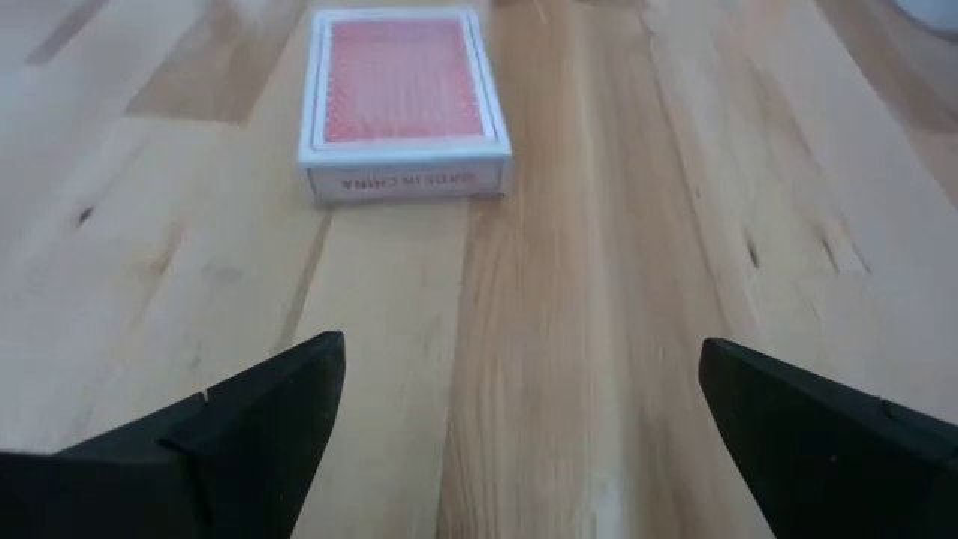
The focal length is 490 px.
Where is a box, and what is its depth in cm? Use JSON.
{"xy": [404, 136], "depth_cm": 15.5}
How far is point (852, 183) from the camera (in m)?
0.180
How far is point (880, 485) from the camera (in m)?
0.065
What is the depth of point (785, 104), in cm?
20.7
